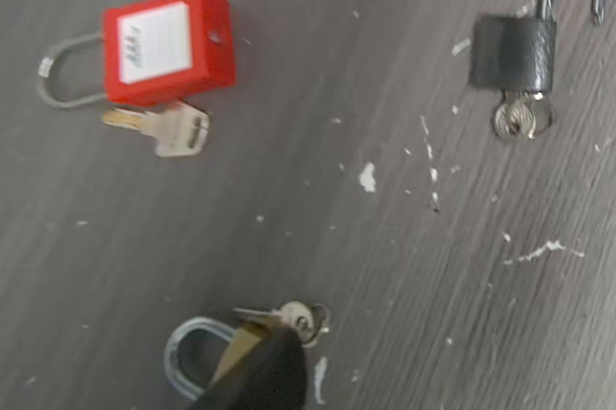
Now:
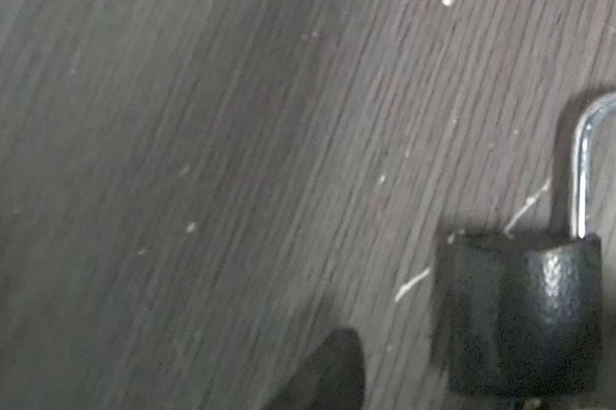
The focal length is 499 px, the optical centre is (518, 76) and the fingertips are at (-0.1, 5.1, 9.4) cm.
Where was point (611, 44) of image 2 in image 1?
out of view
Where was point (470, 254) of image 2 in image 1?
[487, 22]
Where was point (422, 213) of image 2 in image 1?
[468, 12]
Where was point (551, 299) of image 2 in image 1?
[528, 44]
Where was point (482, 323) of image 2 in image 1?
[492, 53]
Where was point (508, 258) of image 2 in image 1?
[506, 23]
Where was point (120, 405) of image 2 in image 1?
[321, 92]
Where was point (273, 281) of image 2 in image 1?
[393, 41]
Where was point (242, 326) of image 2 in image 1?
[377, 61]
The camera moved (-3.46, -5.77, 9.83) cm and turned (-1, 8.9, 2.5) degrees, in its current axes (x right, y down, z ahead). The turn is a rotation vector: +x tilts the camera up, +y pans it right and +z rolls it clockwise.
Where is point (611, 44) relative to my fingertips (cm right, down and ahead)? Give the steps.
In image 1: out of view, so can't triangulate
Estimated depth ≈ 12.2 cm
Right of the camera = (x - centre x) * depth / focal length = (611 - 518) * 12.2 / 499 = 2.3 cm
Down from the camera = (y - centre y) * depth / focal length = (44 - 76) * 12.2 / 499 = -0.8 cm
From the fingertips = (right, down, depth) - fingertips = (2.3, -0.8, 12.2) - (-0.1, 5.1, 9.4) = (2.4, -5.9, 2.8) cm
Between the fingers? no
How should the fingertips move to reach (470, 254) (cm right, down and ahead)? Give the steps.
In image 1: (487, 22)
Lens distortion: small
Corrected for the turn = (487, 22) rotated by (1, -8.9, -2.5) degrees = (405, 15)
Shift in y = 15 - 254 = -239 px
Pixels from centre = 15 - 76 = -61 px
Depth = (focal length * move down - pixels from centre * move ahead) / shift = (499 * (-5.77) - (-61) * 9.83) / (-239) = (-2879.23 - (-599.63)) / (-239) = -2279.6 / (-239) = 9.5 cm
Right of the camera ≈ -0.9 cm
Down from the camera ≈ 3.2 cm
From the fingertips = (right, down, depth) - fingertips = (-0.9, 3.2, 9.5) - (-0.1, 5.1, 9.4) = (-0.8, -1.9, 0.1) cm
Between the fingers? maybe
